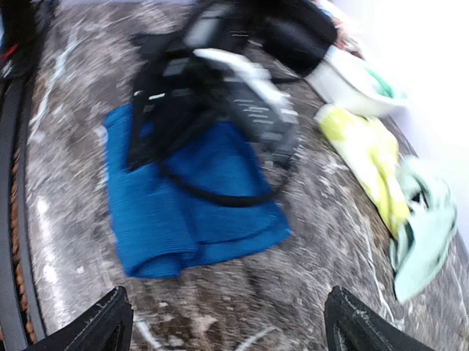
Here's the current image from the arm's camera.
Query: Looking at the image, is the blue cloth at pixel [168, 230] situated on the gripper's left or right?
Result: Should be left.
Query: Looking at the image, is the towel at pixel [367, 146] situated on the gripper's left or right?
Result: Should be right.
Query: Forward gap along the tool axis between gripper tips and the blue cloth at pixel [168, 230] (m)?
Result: 0.065 meters in the pointing direction.
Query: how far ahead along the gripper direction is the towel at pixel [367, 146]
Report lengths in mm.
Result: About 272 millimeters, forward only.
